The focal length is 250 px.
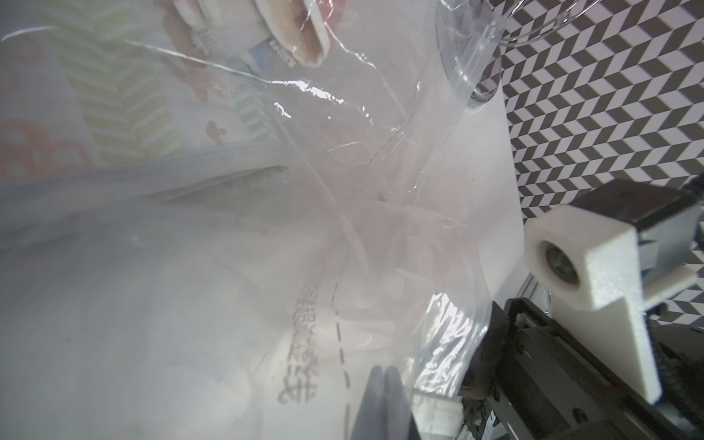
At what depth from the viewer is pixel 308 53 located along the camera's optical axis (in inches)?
8.00

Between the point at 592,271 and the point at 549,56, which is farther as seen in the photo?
the point at 549,56

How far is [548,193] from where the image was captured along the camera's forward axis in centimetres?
54.5

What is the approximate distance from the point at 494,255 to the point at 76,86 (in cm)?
53.1

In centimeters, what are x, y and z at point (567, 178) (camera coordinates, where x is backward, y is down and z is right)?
(-50.9, -10.3, 41.7)

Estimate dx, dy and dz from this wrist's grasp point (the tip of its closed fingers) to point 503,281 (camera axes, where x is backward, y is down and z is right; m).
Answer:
(-0.400, 0.045, 0.276)

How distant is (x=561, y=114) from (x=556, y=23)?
144 millimetres

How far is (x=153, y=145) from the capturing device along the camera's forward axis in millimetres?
147

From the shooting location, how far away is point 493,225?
470 millimetres

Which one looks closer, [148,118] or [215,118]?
[148,118]

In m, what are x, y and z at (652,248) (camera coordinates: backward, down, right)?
(-0.087, 0.006, 0.102)

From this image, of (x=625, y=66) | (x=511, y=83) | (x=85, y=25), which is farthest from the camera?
(x=511, y=83)

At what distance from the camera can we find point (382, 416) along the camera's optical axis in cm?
6.7

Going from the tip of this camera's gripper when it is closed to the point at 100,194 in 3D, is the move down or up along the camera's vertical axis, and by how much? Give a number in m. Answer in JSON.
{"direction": "up", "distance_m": 0.069}

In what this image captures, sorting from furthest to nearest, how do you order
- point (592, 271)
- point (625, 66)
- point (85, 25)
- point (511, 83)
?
point (511, 83), point (625, 66), point (85, 25), point (592, 271)

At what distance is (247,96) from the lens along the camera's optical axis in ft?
0.611

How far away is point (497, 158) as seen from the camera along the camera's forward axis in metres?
0.486

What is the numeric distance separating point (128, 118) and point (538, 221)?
0.728 feet

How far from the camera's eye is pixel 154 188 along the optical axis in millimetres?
145

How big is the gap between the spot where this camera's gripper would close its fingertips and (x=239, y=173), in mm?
159

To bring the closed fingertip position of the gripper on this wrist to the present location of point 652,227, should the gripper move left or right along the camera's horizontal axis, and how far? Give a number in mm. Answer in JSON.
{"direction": "right", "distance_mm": 100}

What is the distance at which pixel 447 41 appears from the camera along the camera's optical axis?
1.217 ft

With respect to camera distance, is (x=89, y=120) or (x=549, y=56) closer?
(x=89, y=120)

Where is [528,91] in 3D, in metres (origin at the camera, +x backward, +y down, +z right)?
(-0.492, -0.260, 0.324)

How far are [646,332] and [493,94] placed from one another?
473 millimetres

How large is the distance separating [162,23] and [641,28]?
1.982 ft

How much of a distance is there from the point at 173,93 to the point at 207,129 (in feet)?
0.081
